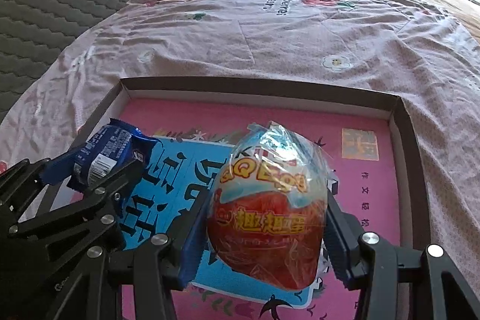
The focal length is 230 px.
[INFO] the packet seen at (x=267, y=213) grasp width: 47 mm
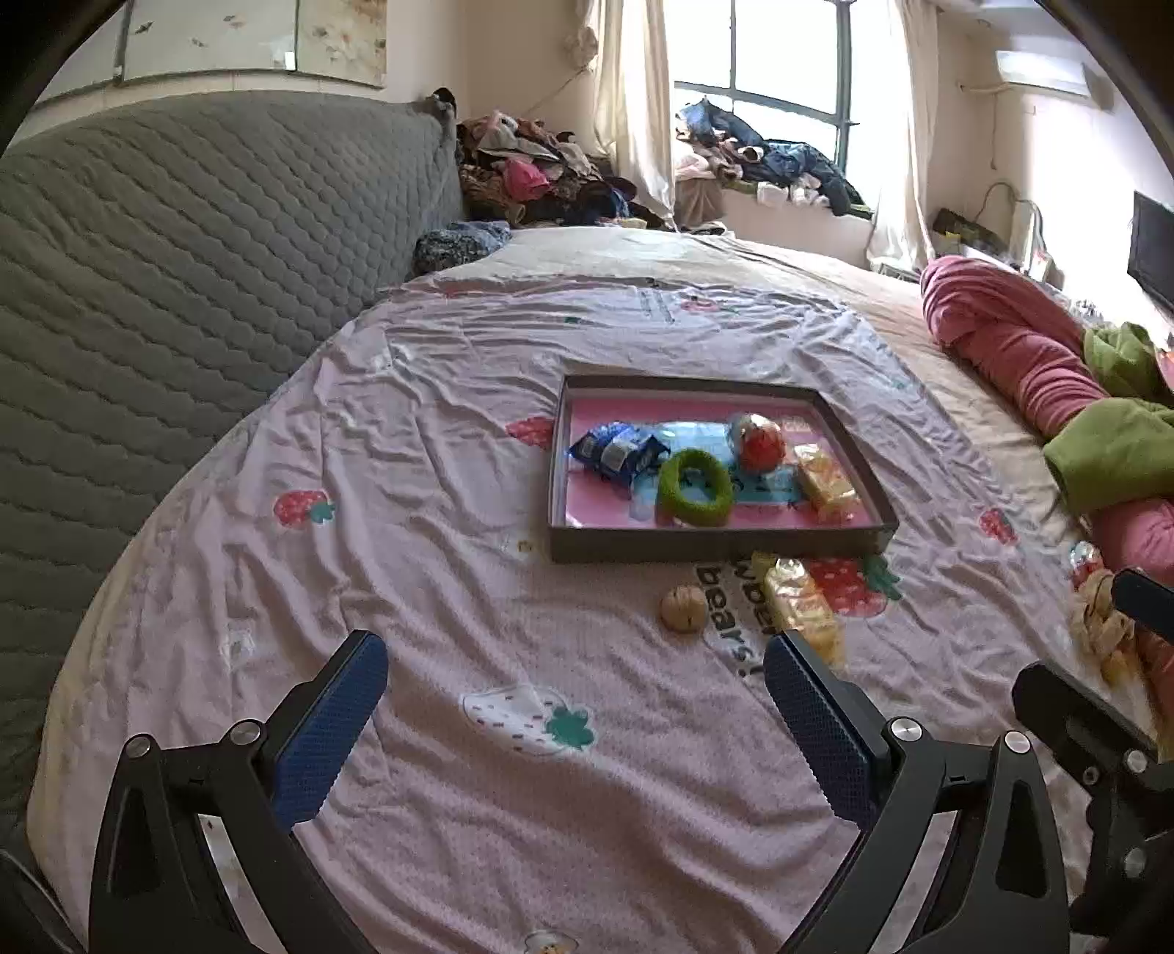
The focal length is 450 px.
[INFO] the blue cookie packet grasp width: 61 mm
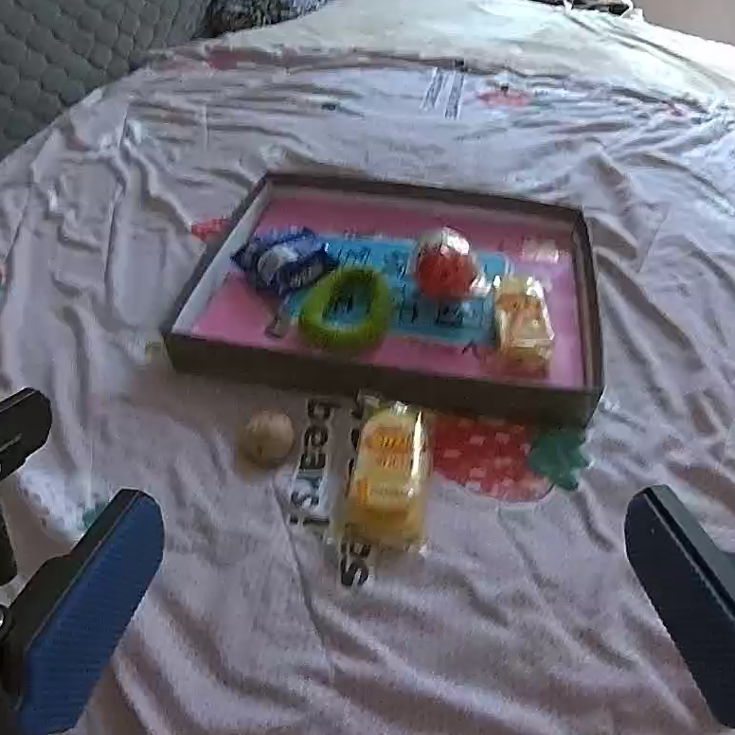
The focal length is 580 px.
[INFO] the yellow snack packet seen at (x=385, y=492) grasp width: 40 mm
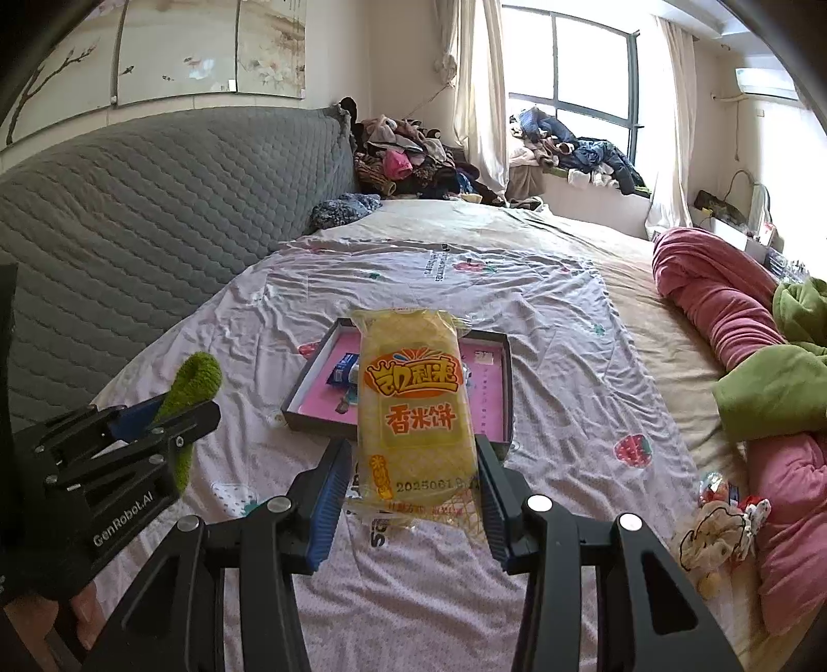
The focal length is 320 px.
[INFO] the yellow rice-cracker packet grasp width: 38 mm
